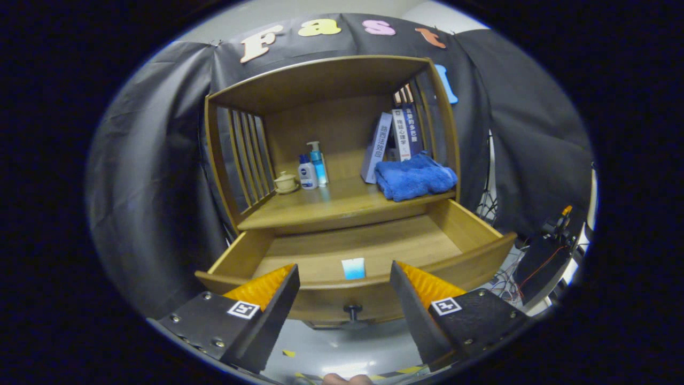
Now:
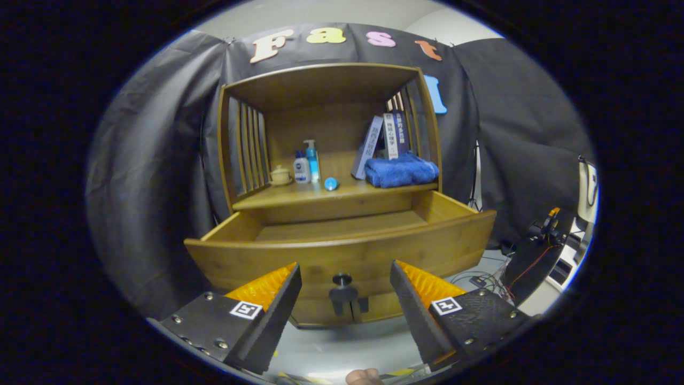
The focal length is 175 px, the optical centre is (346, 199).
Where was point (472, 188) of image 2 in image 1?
[486, 178]
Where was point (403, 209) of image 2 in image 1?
[417, 214]
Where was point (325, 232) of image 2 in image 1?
[337, 245]
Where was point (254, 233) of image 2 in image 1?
[264, 248]
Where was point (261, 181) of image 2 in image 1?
[265, 190]
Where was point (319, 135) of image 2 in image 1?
[324, 134]
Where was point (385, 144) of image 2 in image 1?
[396, 142]
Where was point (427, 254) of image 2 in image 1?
hidden
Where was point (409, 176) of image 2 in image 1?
[425, 187]
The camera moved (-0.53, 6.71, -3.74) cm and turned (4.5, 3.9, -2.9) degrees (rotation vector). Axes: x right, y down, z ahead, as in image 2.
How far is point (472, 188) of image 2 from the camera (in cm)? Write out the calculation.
In image 1: (486, 178)
Lens distortion: too large to triangulate
Depth by eye ≈ 103.5 cm
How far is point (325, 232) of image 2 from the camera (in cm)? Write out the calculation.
In image 1: (337, 245)
Lens distortion: too large to triangulate
Depth by eye ≈ 46.1 cm
